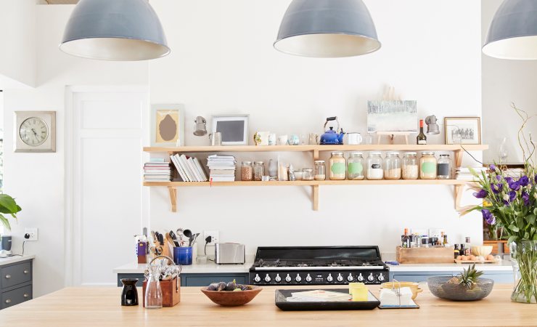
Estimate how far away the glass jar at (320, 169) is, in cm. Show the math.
Edge pixels: (319, 160), (319, 180)
Actual size ≈ 17.5 cm
Size in the image = 180 - 160 = 20 px
Focal length ≈ 610 px
Depth = focal length · actual size / size in the image = 610 · 17.5 / 20 = 533.8 cm
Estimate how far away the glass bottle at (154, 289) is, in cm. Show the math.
Edge pixels: (153, 265), (153, 308)
Actual size ≈ 19.4 cm
Size in the image = 308 - 265 = 43 px
Depth = focal length · actual size / size in the image = 610 · 19.4 / 43 = 275.2 cm
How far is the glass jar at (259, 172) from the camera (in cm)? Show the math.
Edge pixels: (259, 161), (259, 180)
Actual size ≈ 16.9 cm
Size in the image = 180 - 161 = 19 px
Depth = focal length · actual size / size in the image = 610 · 16.9 / 19 = 542.6 cm
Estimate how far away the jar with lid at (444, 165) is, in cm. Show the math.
Edge pixels: (444, 154), (444, 178)
Actual size ≈ 21.0 cm
Size in the image = 178 - 154 = 24 px
Depth = focal length · actual size / size in the image = 610 · 21.0 / 24 = 533.8 cm
